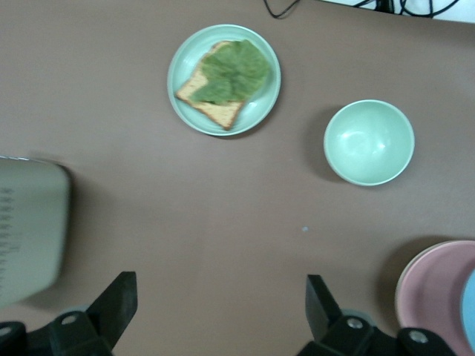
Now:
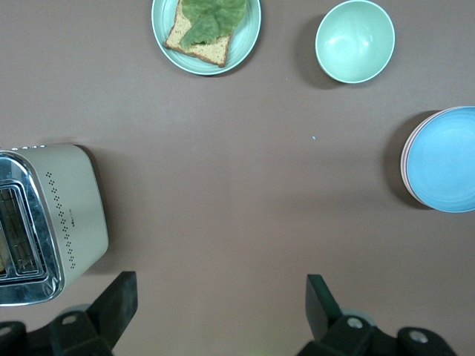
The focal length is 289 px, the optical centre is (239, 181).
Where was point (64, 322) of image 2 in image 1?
on the gripper
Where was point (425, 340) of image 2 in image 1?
on the gripper
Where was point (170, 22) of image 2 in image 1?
[187, 75]
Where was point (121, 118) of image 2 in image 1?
[113, 152]
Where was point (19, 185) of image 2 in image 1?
out of view
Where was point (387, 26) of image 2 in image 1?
[407, 133]
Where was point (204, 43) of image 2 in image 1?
[213, 103]
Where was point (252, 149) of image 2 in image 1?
[235, 222]
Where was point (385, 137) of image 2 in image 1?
[385, 251]
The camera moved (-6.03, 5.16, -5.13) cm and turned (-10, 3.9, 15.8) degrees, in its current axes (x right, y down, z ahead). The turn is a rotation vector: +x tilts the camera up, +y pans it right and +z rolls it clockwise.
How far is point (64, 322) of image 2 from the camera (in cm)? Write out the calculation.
Match in image 1: it moves with the camera, so can't triangulate
Estimated depth ≈ 10.4 cm
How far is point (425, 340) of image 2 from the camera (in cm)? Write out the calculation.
Match in image 1: it moves with the camera, so can't triangulate
Estimated depth ≈ 9.5 cm
